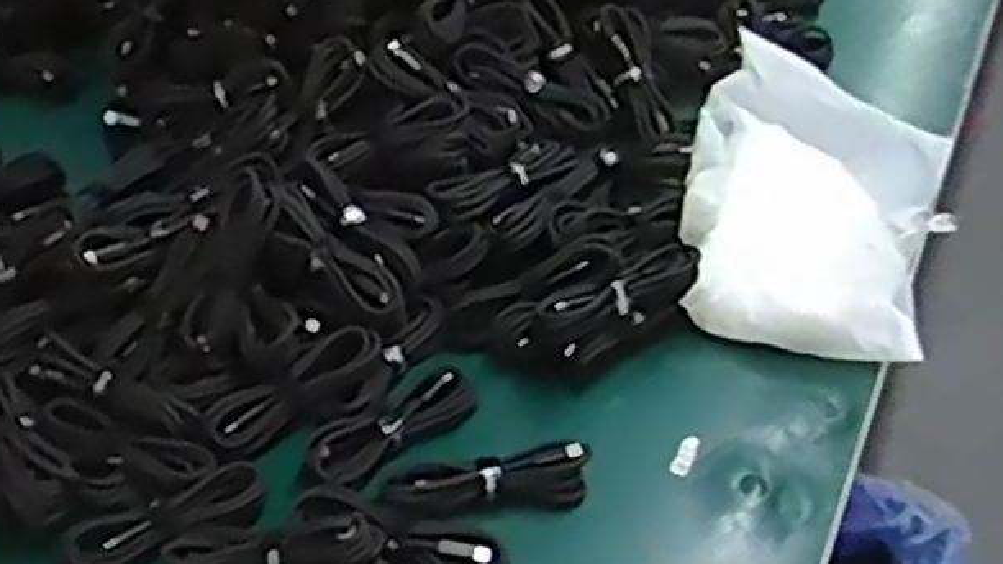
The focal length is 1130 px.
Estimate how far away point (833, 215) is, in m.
0.708
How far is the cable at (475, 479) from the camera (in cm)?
61.1
